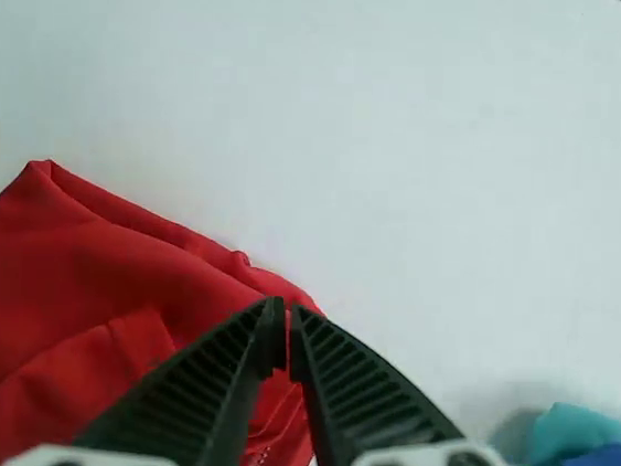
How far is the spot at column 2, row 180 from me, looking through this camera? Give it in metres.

0.221 m.

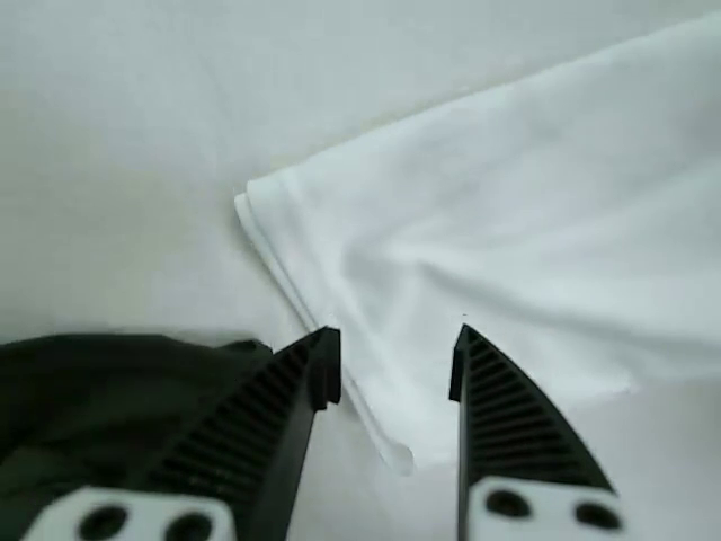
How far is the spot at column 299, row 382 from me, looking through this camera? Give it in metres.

0.109 m.

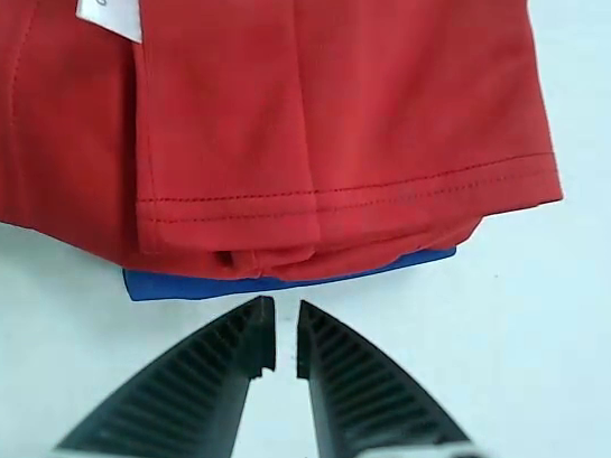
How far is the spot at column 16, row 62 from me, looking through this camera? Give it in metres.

0.154 m.

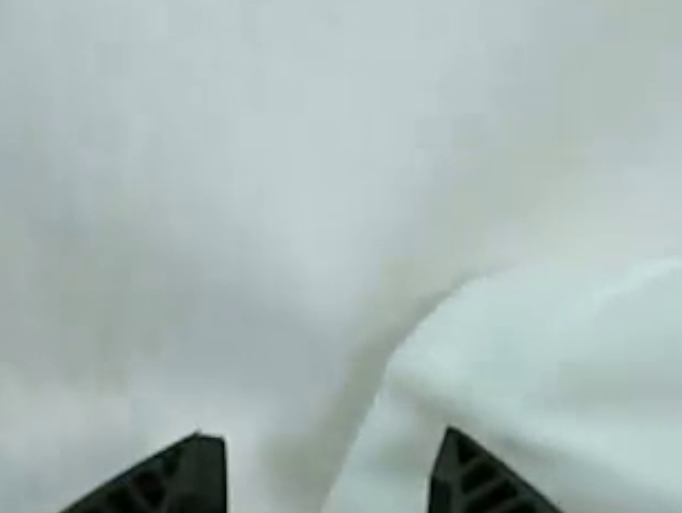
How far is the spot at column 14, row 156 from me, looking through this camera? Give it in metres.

0.123 m.

